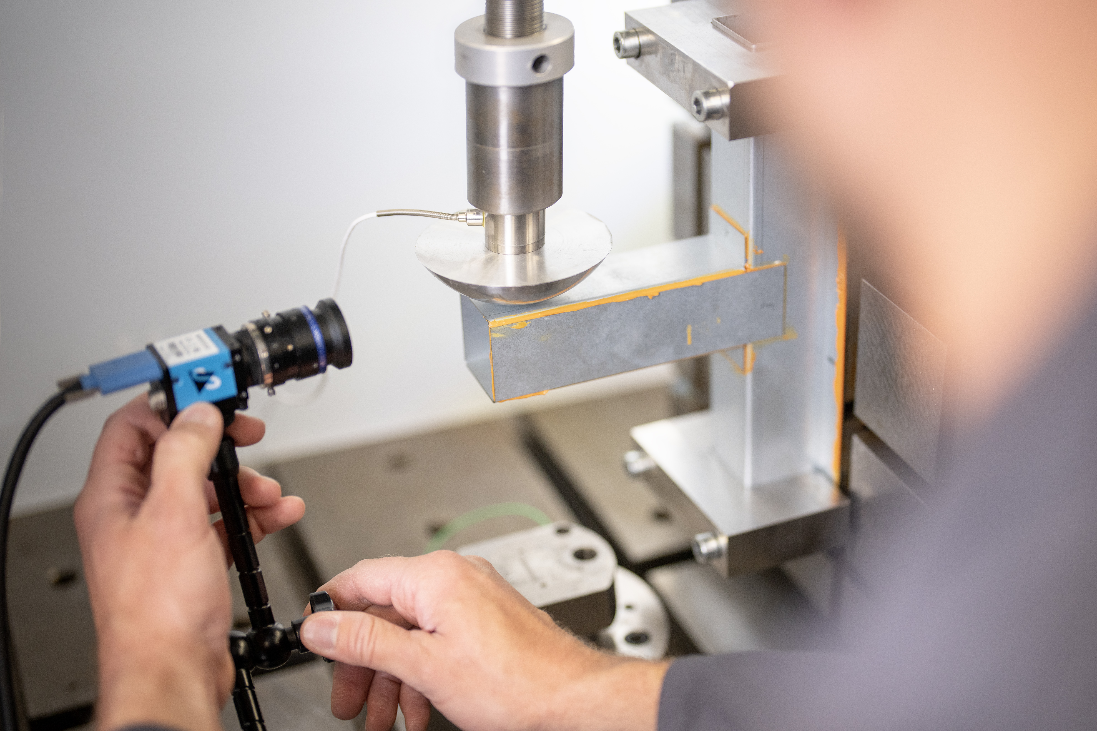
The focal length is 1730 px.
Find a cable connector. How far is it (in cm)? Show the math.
Location: (120, 374)
Edge pixels: (63, 389), (159, 362)
Size in pixels = √((159 - 63)² + (389 - 362)²) = 100 px
True size ≈ 4.8 cm
Distance from the camera = focal length × true size / size in pixels = 1730 × 4.8 / 100 = 83.0 cm
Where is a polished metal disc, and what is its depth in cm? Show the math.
Location: (517, 271)
Edge pixels: (422, 264), (612, 246)
Size in pixels = √((612 - 422)² + (264 - 246)²) = 191 px
True size ≈ 10.4 cm
Distance from the camera = focal length × true size / size in pixels = 1730 × 10.4 / 191 = 94.2 cm
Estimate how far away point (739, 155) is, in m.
1.013
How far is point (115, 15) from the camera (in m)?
1.209
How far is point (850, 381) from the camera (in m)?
1.090
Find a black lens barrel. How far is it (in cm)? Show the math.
Location: (294, 345)
Edge pixels: (237, 369), (347, 327)
Size in pixels = √((347 - 237)² + (369 - 327)²) = 118 px
True size ≈ 5.9 cm
Distance from the camera = focal length × true size / size in pixels = 1730 × 5.9 / 118 = 86.5 cm
